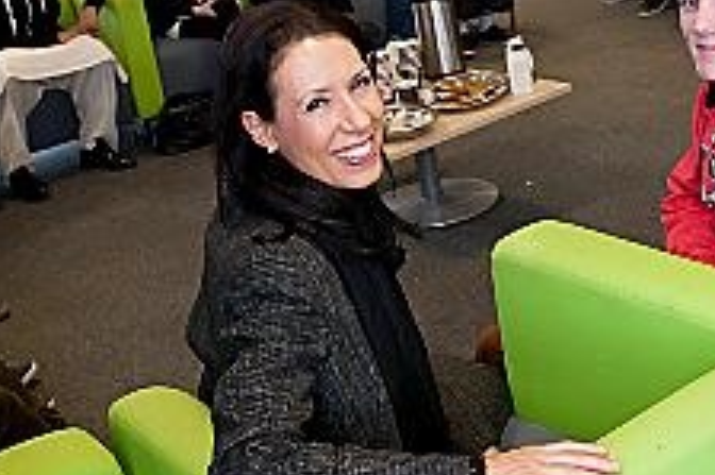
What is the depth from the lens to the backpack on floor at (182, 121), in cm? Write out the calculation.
Edges: (151, 128), (211, 128)
Real size across the line of sight ≈ 27.7 cm
Apparent size = 211 - 151 = 60 px
Focal length ≈ 1200 px
Depth = focal length × real size / apparent size = 1200 × 27.7 / 60 = 554.0 cm
